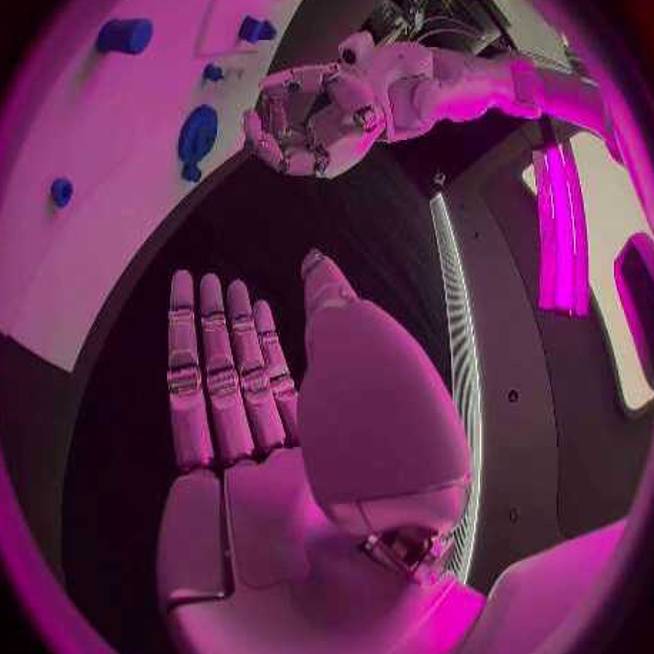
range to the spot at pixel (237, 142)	25 cm.
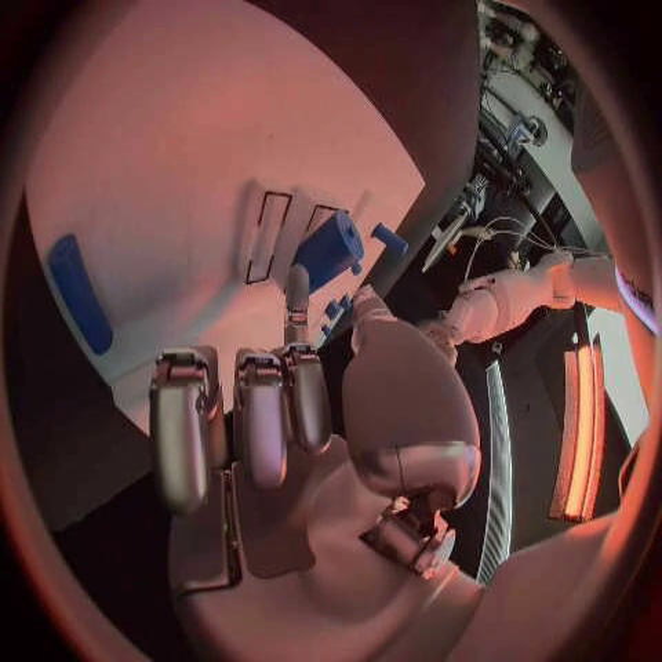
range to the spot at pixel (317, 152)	10 cm.
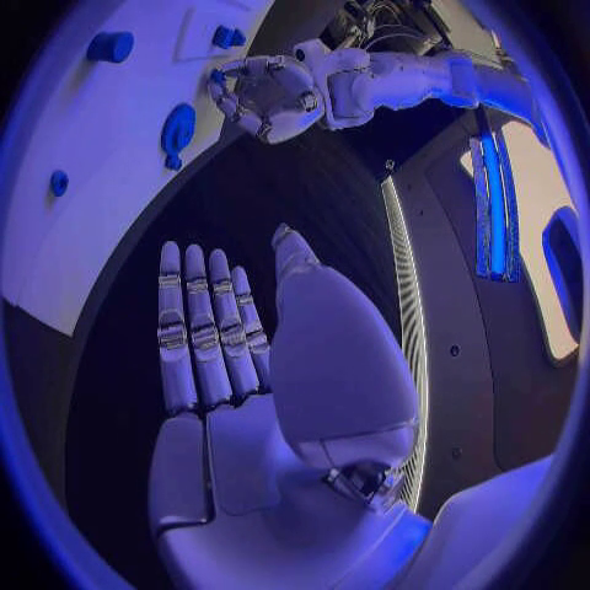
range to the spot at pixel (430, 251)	156 cm.
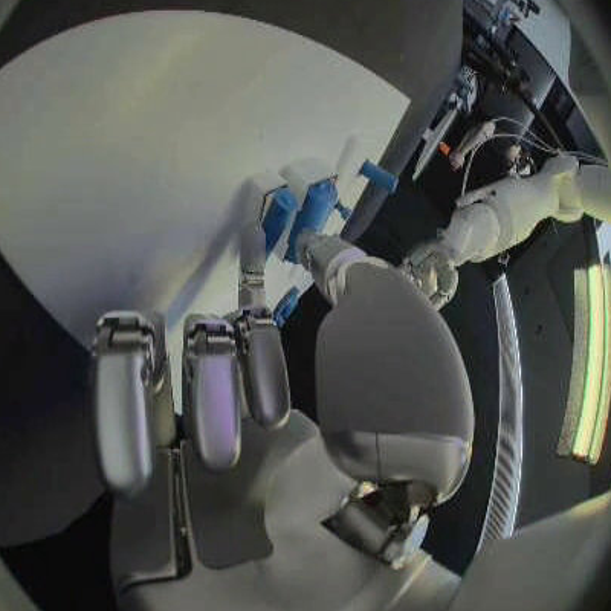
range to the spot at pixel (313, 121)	11 cm.
